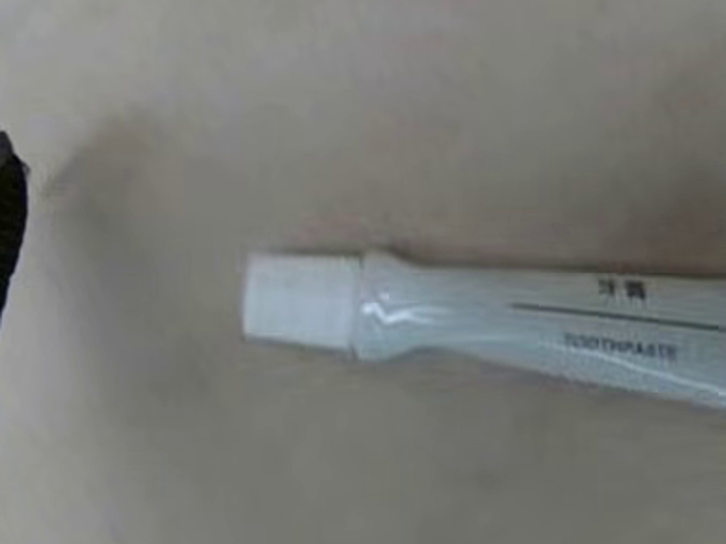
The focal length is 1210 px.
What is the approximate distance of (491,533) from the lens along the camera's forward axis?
0.15 meters

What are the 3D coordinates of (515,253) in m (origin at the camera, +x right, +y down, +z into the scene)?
(0.017, -0.002, 0.138)

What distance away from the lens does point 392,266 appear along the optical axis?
0.452ft

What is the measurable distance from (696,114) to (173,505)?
0.08 m

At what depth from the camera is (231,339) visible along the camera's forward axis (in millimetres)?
142

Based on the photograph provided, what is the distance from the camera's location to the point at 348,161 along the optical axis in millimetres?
136

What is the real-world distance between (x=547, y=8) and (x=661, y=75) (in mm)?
15

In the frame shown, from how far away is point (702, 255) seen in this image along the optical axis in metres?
0.14

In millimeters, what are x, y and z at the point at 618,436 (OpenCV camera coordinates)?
(30, 19, 142)

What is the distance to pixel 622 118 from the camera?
133 millimetres

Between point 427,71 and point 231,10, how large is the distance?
0.075ft

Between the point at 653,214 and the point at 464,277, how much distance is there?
2.2cm

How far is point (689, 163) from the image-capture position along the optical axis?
0.13 metres

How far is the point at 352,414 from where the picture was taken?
0.14 meters

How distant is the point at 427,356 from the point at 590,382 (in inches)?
0.75

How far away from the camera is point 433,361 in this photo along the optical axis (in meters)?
0.14

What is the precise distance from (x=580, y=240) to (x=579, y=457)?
0.03 meters

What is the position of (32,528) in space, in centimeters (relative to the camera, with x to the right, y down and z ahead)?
(-4.1, 3.1, 14.9)
